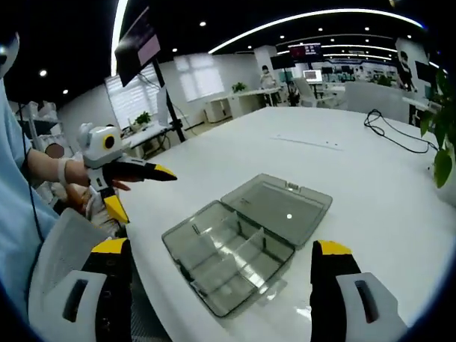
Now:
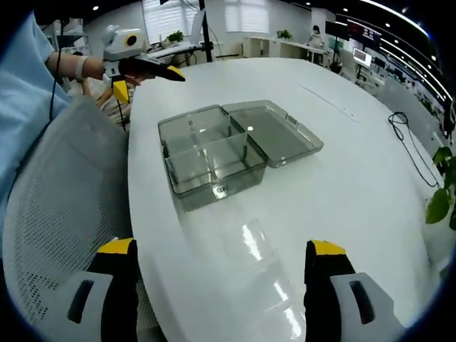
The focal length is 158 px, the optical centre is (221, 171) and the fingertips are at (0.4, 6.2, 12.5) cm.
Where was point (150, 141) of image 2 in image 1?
[163, 262]
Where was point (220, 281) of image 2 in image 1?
out of view
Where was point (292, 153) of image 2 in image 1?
[309, 223]
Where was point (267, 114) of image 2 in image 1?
[265, 188]
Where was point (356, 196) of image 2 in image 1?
[377, 225]
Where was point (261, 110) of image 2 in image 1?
[258, 186]
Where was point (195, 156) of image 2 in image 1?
[218, 264]
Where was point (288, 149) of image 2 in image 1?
[303, 220]
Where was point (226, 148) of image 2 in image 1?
[248, 246]
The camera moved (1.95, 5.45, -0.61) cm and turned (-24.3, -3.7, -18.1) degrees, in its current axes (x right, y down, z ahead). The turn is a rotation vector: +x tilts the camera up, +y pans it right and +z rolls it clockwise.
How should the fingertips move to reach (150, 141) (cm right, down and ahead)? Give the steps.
In image 1: (163, 262)
Lens distortion: too large to triangulate
Depth: about 28.7 cm
Right of the camera: about -14.1 cm
Down from the camera: about -6.0 cm
Offset = (right, down, depth) - fingertips = (-14.1, -6.0, 28.7) - (0.4, 6.2, 12.5) = (-14.5, -12.2, 16.2) cm
Would closing now pinch that exact spot? no
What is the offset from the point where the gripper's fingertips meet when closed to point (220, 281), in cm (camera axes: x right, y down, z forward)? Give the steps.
In image 1: out of view, so can't triangulate
Depth: about 13.7 cm
Right of the camera: about -0.2 cm
Down from the camera: about 11.5 cm
Offset = (right, down, depth) - fingertips = (-0.2, 11.5, 13.7) - (0.4, 6.2, 12.5) = (-0.6, 5.3, 1.2) cm
Would closing now pinch that exact spot? no
